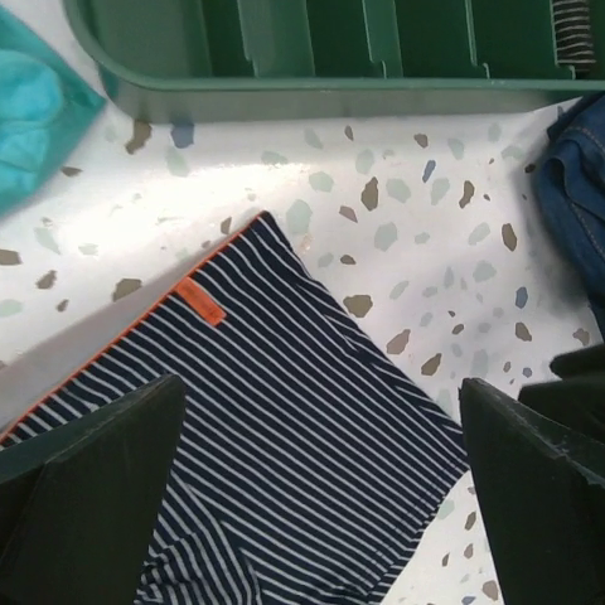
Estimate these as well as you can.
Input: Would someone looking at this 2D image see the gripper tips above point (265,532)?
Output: Yes.
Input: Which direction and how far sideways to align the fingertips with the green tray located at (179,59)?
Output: 7.9 cm to the left.
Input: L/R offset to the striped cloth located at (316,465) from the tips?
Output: 1.1 cm to the left.
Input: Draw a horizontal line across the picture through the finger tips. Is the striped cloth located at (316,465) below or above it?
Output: Below.
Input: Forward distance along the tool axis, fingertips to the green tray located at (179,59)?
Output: 18.6 cm.
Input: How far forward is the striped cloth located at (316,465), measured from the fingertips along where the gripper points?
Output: 4.7 cm.
